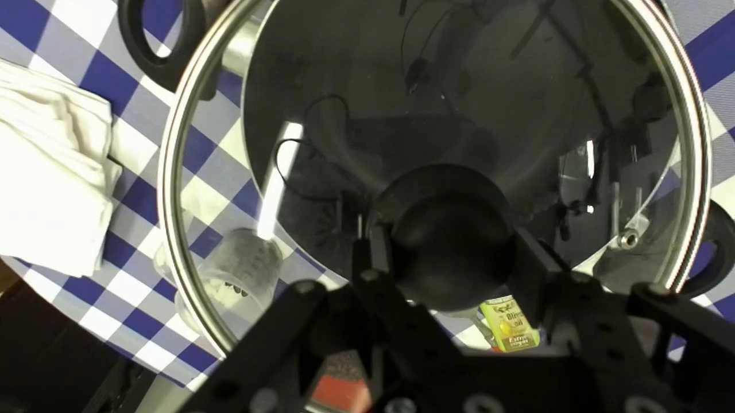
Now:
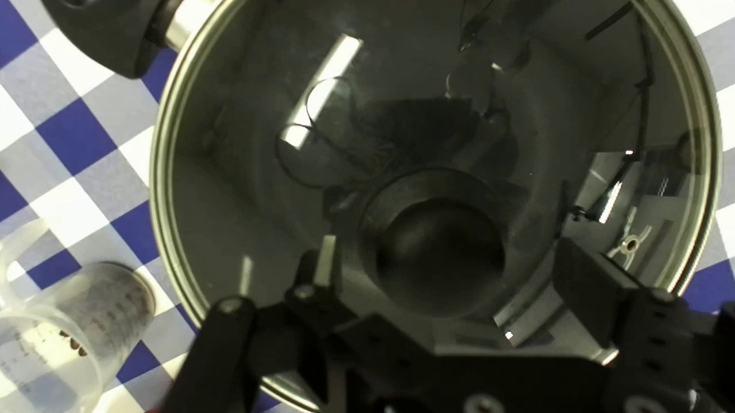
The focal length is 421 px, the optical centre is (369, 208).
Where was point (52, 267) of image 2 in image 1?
[204, 241]
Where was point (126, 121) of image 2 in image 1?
[216, 124]
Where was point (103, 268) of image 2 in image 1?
[237, 234]
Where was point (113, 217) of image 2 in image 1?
[231, 196]
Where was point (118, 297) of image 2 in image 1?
[255, 252]
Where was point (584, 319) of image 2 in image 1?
on the gripper
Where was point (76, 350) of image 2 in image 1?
[239, 293]
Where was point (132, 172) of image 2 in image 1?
[234, 160]
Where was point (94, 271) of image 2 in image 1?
[232, 238]
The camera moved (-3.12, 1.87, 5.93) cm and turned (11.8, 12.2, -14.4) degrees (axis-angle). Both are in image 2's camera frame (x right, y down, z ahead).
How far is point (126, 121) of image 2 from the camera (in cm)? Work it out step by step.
Same point in image 1: (216, 124)
Lens distortion: small
Corrected for the turn = (216, 124) rotated by (-11.8, -12.2, 14.4) degrees = (129, 158)
Parallax in y = 158 - 121 = 37 px
Pixels from centre = 158 - 208 = -50 px
Depth = (focal length · move down - pixels from centre · move ahead) / parallax = (421 · 1.87 - (-50) · 5.93) / 37 = (787.27 - (-296.5)) / 37 = 1083.77 / 37 = 29.3 cm
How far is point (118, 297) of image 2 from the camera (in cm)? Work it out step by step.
Same point in image 1: (255, 252)
Lens distortion: small
Corrected for the turn = (255, 252) rotated by (-11.8, -12.2, 14.4) degrees = (125, 304)
Parallax in x = 125 - 118 = 7 px, too small to triangulate
Estimated depth ≈ 30.1 cm
